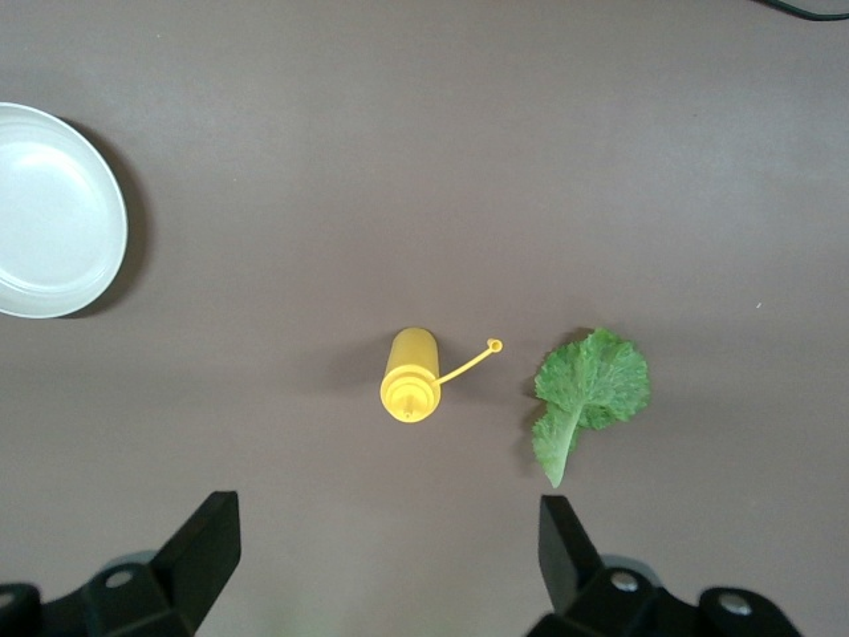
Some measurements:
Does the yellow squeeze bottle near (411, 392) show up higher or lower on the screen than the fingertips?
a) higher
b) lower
a) higher

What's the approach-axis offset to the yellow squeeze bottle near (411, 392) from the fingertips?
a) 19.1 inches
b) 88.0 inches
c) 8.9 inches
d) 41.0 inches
c) 8.9 inches

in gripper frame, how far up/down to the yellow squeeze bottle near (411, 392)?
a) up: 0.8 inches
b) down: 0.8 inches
b) down: 0.8 inches

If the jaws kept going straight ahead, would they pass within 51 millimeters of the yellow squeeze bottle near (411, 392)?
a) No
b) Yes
b) Yes

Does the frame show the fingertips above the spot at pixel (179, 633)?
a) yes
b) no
a) yes

